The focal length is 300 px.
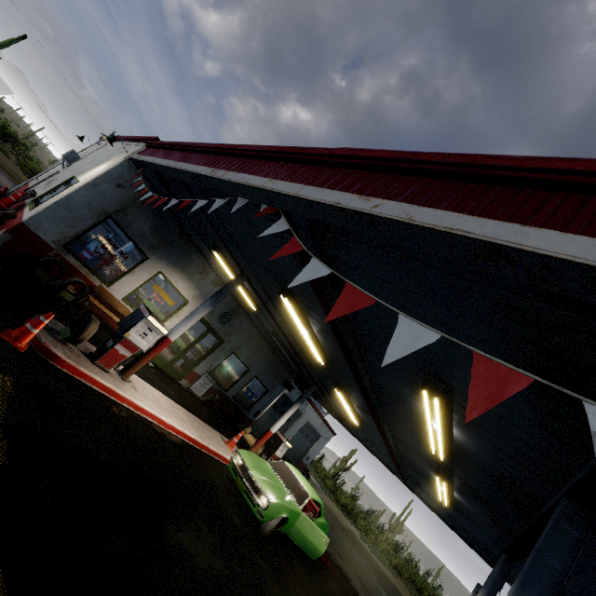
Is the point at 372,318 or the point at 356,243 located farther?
the point at 372,318

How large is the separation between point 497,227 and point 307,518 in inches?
370

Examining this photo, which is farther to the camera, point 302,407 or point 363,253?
point 302,407

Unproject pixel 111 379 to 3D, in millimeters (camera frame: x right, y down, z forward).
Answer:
(-4119, 1798, 6574)

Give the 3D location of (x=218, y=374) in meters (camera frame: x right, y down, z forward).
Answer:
(-3.73, 3.60, 13.96)

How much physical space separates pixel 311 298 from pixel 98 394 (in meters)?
4.74

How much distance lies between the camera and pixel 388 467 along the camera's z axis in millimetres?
12719

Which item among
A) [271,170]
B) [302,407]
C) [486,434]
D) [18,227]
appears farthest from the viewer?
[302,407]

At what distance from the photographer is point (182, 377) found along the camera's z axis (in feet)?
41.8

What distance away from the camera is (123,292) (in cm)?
999

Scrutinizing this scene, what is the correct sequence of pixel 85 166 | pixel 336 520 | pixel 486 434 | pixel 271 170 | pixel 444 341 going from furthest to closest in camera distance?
pixel 336 520 → pixel 85 166 → pixel 486 434 → pixel 271 170 → pixel 444 341

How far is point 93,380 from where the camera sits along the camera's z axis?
6.04m

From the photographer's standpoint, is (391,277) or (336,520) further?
(336,520)

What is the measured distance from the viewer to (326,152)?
3.34 metres

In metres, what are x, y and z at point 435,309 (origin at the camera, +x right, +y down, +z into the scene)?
(1.43, 0.12, 3.11)

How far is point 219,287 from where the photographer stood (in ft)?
39.9

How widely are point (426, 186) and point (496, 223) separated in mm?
744

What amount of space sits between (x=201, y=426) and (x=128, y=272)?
18.4 ft

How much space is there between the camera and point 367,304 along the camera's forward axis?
2109mm

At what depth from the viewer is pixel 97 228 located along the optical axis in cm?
891

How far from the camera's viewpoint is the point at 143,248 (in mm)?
9852

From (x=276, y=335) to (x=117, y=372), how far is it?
6.18 meters

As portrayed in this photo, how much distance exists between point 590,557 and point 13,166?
1323 inches
